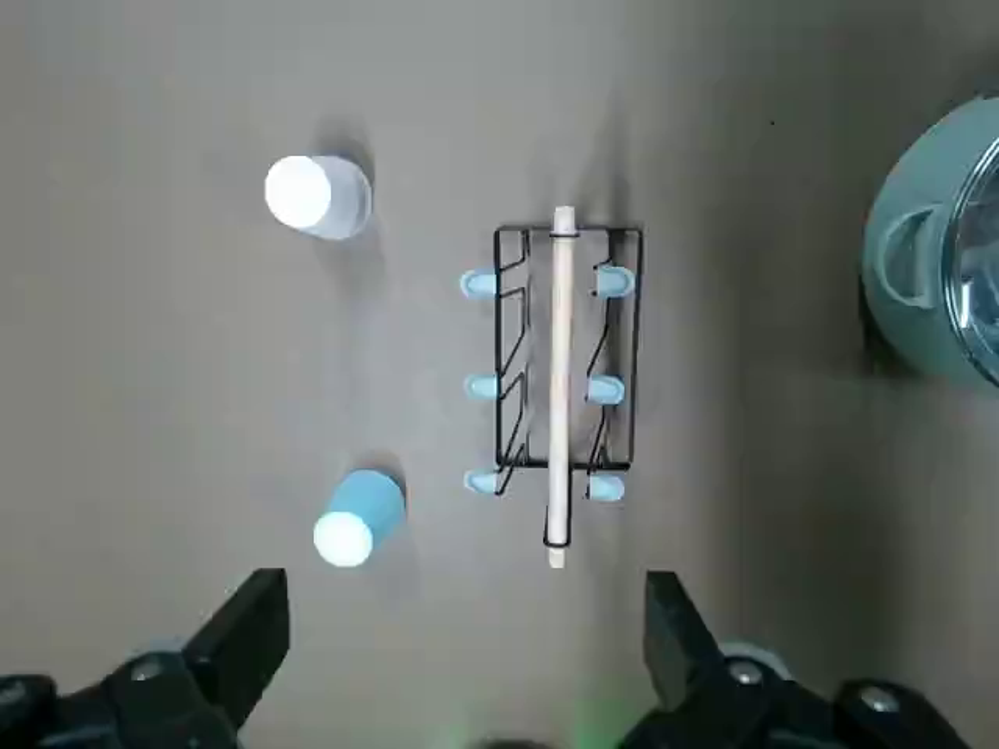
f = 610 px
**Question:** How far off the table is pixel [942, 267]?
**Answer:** about 12.2 centimetres

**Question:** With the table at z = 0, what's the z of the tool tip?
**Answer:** about 43.2 centimetres

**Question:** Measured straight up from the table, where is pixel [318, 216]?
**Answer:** about 7.9 centimetres

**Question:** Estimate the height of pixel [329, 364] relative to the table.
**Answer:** about 0.0 centimetres

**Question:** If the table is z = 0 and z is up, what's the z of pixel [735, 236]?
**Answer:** about 0.0 centimetres

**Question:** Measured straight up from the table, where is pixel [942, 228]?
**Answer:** about 11.7 centimetres

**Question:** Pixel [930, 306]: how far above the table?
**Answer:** about 11.0 centimetres

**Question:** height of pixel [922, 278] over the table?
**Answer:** about 10.4 centimetres

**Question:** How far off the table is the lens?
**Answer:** about 57.2 centimetres

